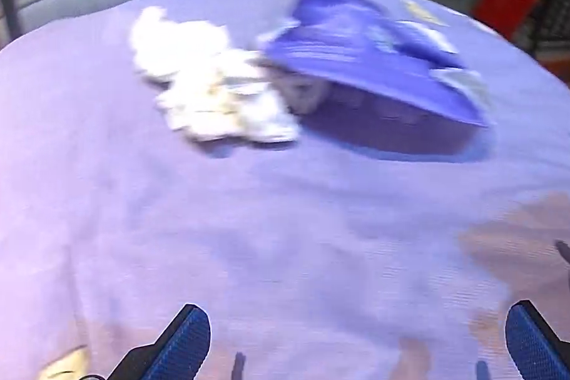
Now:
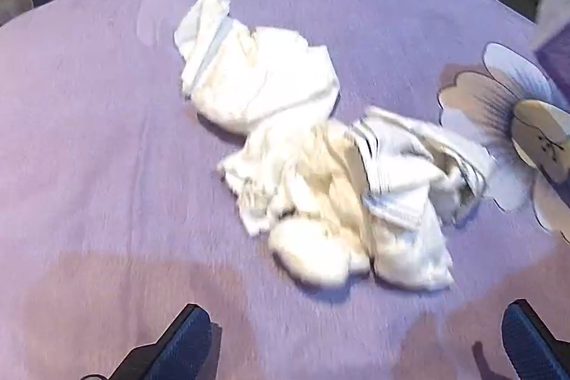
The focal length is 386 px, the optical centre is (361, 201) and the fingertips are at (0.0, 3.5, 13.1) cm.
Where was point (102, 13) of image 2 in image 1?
[76, 31]
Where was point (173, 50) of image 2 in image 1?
[139, 56]
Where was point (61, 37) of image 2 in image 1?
[47, 53]
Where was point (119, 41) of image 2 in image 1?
[91, 47]
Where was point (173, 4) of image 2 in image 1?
[135, 19]
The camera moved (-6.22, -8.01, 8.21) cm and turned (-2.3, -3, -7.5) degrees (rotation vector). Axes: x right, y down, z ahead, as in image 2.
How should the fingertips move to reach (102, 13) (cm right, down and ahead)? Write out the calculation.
Same point in image 1: (76, 31)
Lens distortion: too large to triangulate
Depth ≈ 18.4 cm
Right of the camera ≈ -16.6 cm
Down from the camera ≈ -12.1 cm
From the fingertips = (right, down, depth) - fingertips = (-16.6, -12.1, 18.4) - (0.0, 3.5, 13.1) = (-16.6, -15.6, 5.3) cm
Between the fingers? no
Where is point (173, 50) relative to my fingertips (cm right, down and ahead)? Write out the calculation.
Same point in image 1: (139, 56)
Lens distortion: too large to triangulate
Depth ≈ 18.3 cm
Right of the camera ≈ -10.4 cm
Down from the camera ≈ -8.3 cm
From the fingertips = (right, down, depth) - fingertips = (-10.4, -8.3, 18.3) - (0.0, 3.5, 13.1) = (-10.4, -11.8, 5.2) cm
Between the fingers? no
